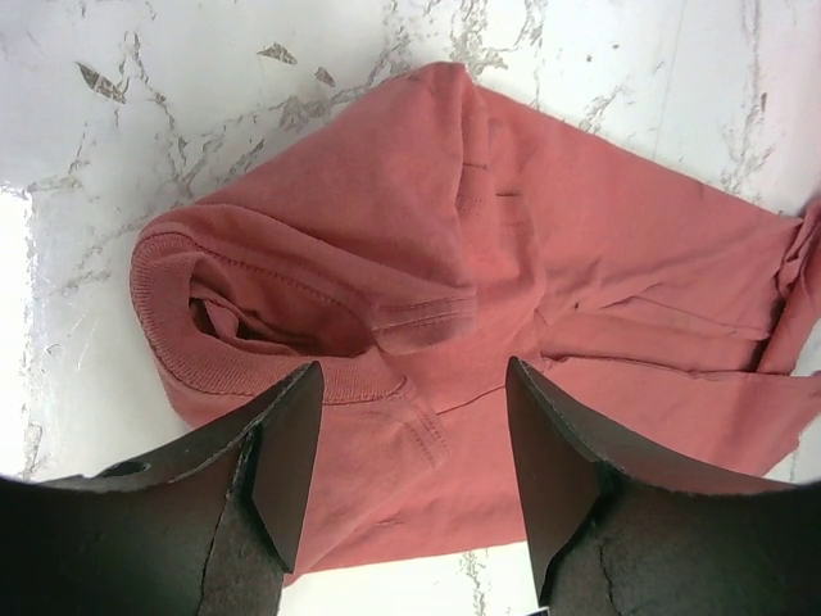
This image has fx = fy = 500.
jaw tips to the cloth located at (449, 231) forward along the tool axis: 0.066 meters.
the cloth located at (449, 231) lateral offset from jaws: Right by 0.014 meters.
